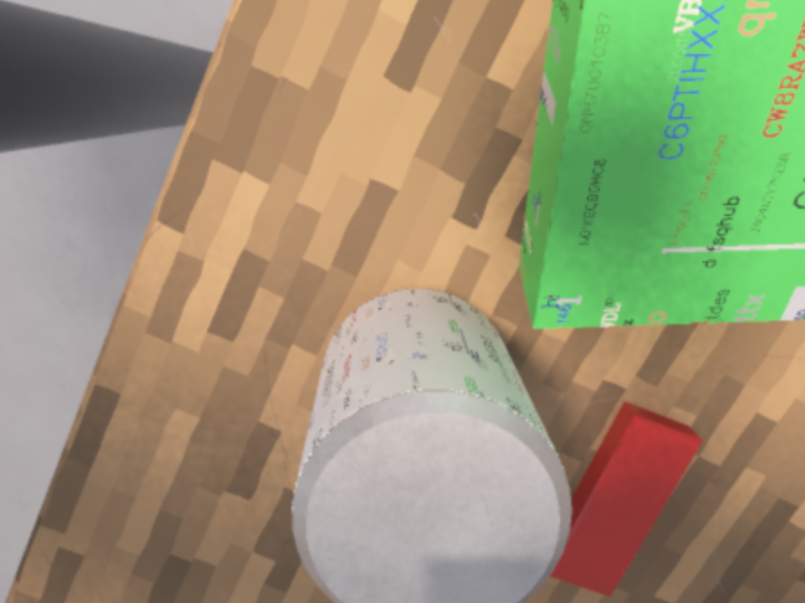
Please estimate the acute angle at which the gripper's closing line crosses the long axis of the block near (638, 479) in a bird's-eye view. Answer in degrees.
67°
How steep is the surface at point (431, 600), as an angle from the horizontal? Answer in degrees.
0°
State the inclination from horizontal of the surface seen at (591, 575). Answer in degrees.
0°
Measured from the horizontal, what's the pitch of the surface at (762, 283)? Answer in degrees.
26°
